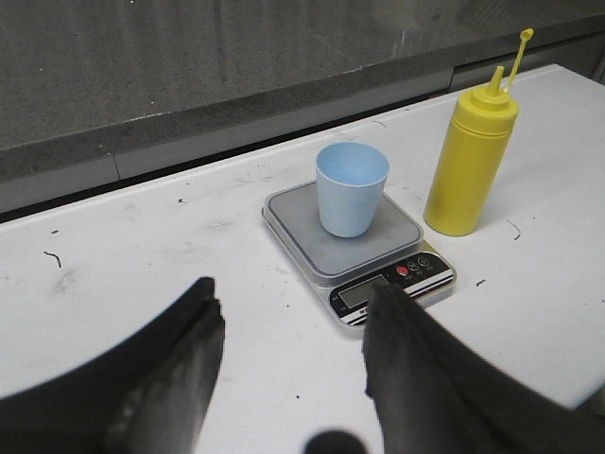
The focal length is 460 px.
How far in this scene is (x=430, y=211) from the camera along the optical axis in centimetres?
56.9

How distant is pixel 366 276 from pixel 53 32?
66.1 centimetres

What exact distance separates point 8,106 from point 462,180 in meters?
0.553

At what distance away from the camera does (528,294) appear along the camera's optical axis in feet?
1.639

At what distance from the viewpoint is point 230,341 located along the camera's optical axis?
0.444m

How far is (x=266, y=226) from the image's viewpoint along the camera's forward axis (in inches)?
22.38

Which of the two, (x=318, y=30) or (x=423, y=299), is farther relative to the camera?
(x=318, y=30)

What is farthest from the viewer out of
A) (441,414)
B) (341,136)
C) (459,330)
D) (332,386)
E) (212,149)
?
(341,136)

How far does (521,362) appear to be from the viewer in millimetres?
436

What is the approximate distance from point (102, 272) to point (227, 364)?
183 millimetres

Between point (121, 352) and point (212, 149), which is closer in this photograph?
point (121, 352)

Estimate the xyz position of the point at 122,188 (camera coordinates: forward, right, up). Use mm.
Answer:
(628, -244, 23)

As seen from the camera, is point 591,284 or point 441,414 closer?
point 441,414

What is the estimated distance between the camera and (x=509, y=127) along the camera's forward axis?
0.469 m

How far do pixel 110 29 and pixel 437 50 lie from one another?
544 mm

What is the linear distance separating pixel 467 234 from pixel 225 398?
340mm

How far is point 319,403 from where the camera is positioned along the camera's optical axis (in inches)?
15.80

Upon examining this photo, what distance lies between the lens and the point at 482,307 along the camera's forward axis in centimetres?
48.3

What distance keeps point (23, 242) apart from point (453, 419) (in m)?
0.577

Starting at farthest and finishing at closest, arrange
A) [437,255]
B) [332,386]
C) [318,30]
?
[318,30]
[437,255]
[332,386]

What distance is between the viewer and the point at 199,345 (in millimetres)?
97

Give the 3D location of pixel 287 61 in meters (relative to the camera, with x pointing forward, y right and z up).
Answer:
(0.707, -0.023, 0.219)

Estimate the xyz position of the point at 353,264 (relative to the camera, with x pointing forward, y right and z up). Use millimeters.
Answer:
(475, 51, -60)
